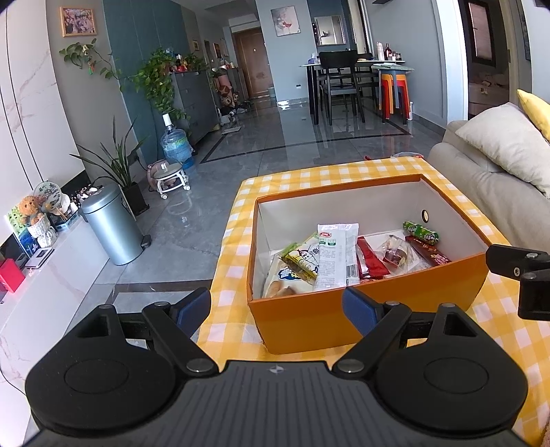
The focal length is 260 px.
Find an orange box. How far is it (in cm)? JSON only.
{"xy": [318, 321], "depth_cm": 25.6}
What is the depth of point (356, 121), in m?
2.634
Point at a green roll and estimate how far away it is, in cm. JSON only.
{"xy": [420, 231], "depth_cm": 38.2}
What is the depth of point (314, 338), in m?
0.277
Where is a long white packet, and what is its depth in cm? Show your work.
Pixel: (334, 254)
Endpoints: (319, 257), (356, 256)
Apparent span = √((356 − 319)² + (257 − 256)²) = 37 px
Physical span ≈ 5.1 cm
Depth = focal length × physical span ÷ apparent span = 260 × 5.1 ÷ 37 = 35.8 cm
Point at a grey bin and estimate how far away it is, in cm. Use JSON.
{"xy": [112, 223], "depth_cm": 109.6}
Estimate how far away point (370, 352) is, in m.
0.066
